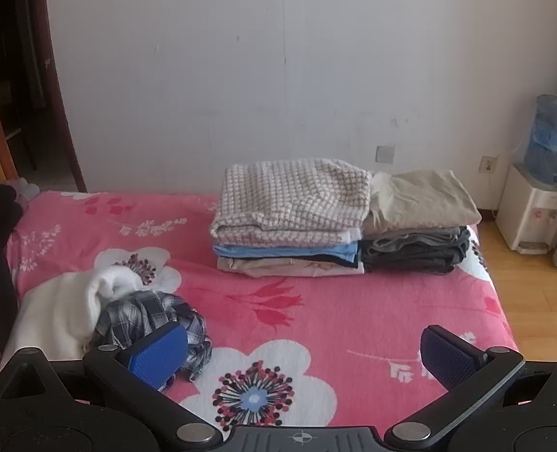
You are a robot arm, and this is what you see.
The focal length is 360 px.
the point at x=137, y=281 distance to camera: 54.1 cm
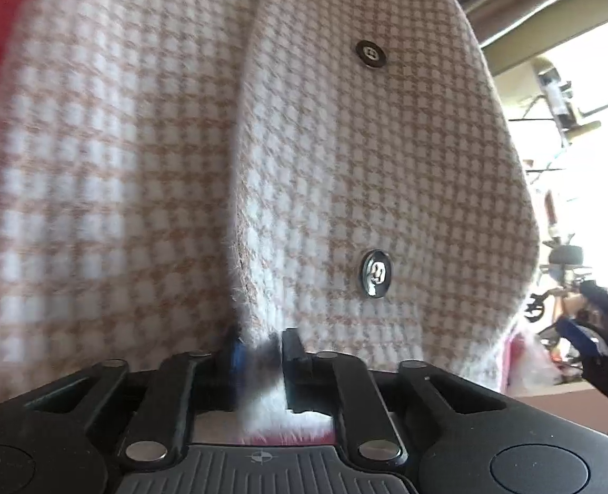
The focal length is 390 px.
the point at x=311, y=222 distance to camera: 17.7 cm
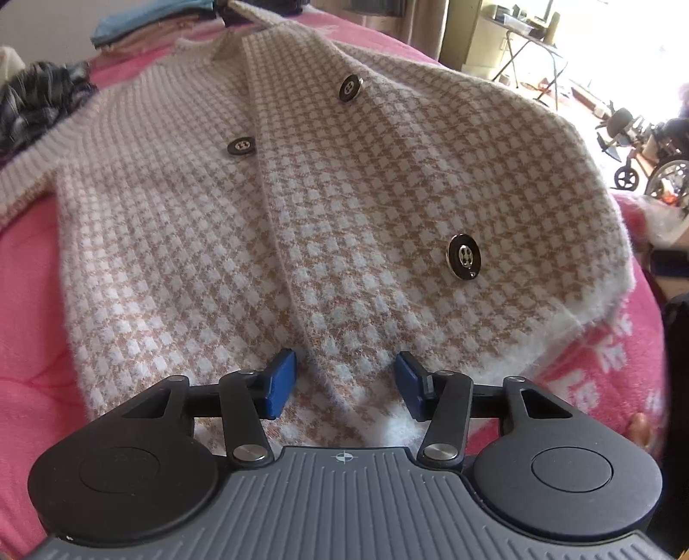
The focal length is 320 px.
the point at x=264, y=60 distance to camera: 30.5 cm
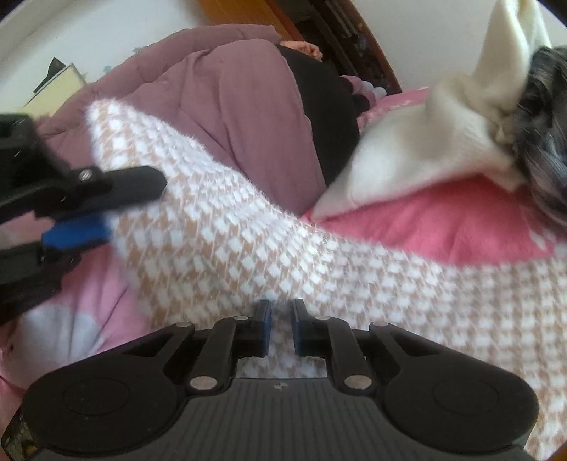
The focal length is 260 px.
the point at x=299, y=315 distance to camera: 10.5 cm
